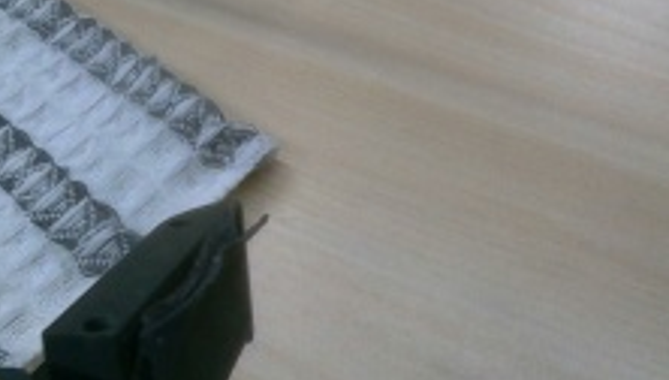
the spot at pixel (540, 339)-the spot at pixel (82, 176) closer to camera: spot at pixel (540, 339)
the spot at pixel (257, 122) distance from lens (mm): 180
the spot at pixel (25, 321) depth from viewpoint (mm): 151
